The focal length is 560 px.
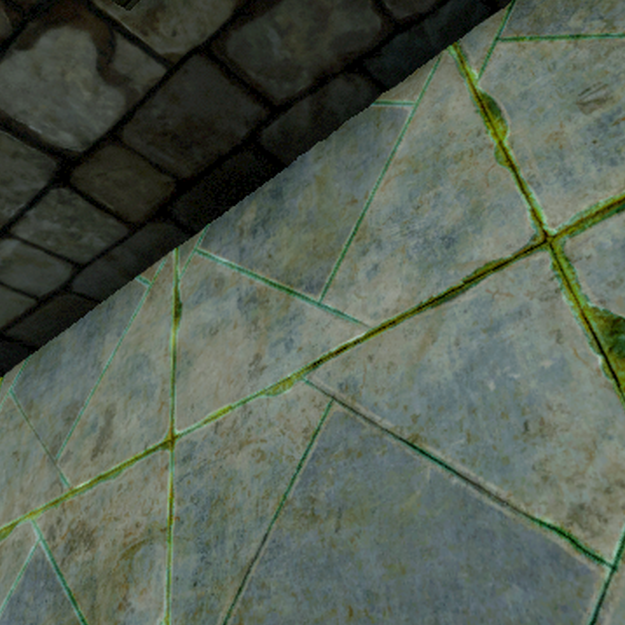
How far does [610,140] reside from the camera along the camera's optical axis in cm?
117

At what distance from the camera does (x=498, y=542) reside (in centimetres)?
108

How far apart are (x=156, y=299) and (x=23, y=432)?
0.83 meters

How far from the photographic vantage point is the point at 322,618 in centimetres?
126

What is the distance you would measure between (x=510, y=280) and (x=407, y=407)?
0.36 metres

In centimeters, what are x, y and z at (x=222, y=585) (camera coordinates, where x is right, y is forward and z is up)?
(-22, 145, -64)

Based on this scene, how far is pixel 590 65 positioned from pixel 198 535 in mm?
1531

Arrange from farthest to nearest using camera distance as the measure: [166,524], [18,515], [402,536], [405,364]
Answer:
[18,515] > [166,524] > [405,364] > [402,536]

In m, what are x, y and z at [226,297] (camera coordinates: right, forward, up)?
(-0.28, 1.82, 0.06)

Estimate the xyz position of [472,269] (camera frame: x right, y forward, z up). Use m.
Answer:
(0.37, 1.29, 0.11)

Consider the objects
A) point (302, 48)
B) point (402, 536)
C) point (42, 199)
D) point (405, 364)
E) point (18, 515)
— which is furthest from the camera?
point (18, 515)

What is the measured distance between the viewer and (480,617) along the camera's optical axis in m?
1.07

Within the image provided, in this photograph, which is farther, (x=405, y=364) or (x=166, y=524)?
(x=166, y=524)

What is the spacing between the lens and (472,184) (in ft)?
4.47

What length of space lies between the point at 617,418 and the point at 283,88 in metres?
1.20

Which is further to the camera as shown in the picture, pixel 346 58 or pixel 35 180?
pixel 35 180

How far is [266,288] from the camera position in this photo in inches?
67.4

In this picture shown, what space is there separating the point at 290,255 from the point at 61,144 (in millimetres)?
763

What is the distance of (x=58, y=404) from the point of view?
2239mm

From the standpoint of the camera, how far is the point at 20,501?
216 cm

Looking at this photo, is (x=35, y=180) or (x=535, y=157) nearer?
(x=535, y=157)

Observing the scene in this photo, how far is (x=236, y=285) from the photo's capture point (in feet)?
5.93

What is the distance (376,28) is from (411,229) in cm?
59
